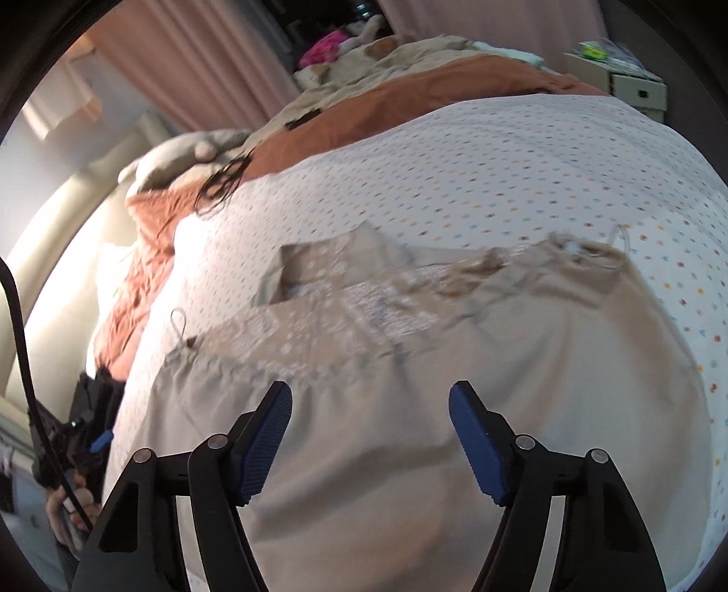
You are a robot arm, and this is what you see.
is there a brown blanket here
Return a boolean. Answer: True
